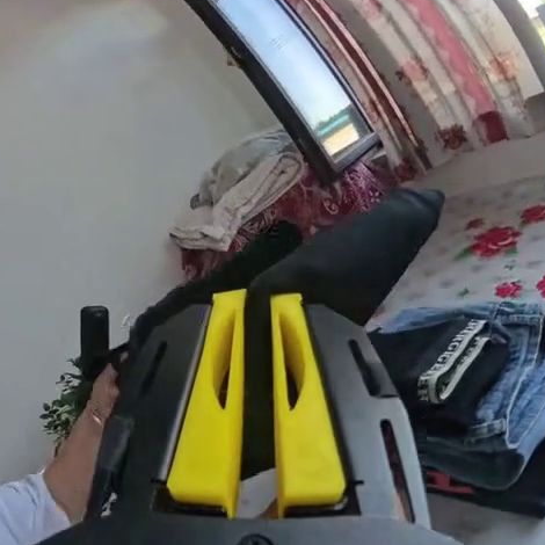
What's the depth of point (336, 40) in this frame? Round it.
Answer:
Roughly 140 cm
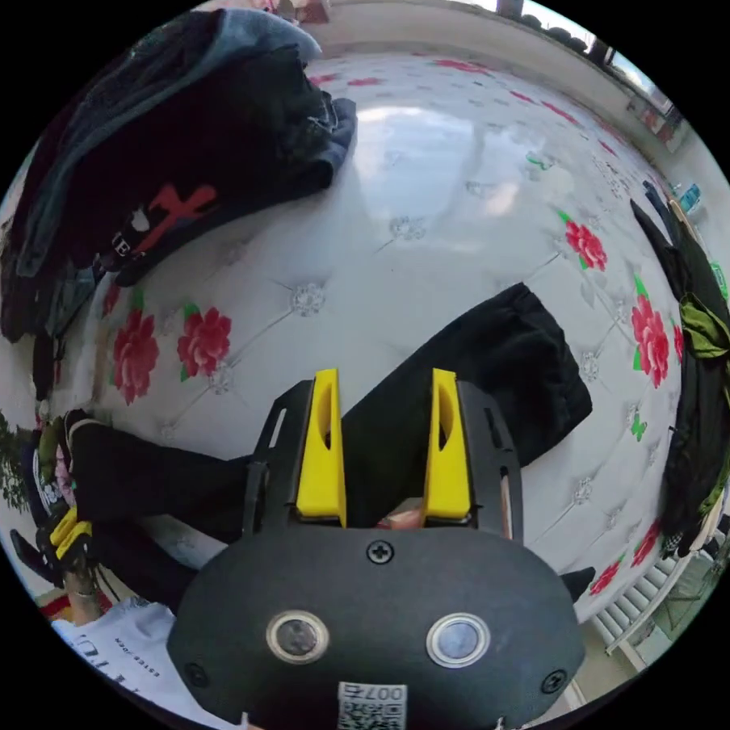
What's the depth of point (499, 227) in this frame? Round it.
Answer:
Roughly 21 cm
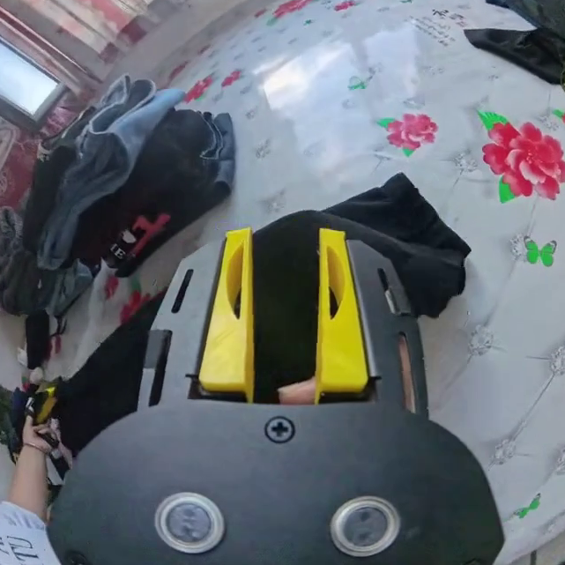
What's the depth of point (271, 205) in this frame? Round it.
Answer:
Roughly 42 cm
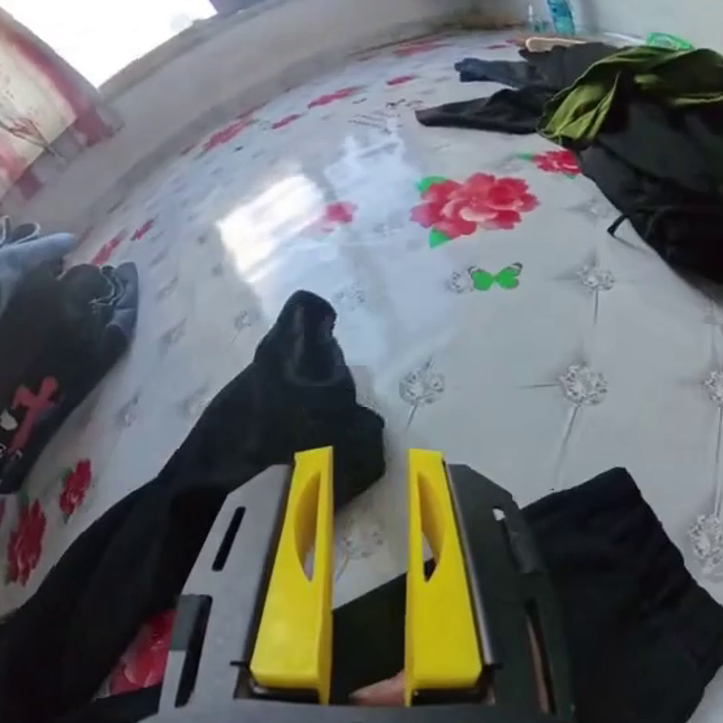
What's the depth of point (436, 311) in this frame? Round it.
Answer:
Roughly 35 cm
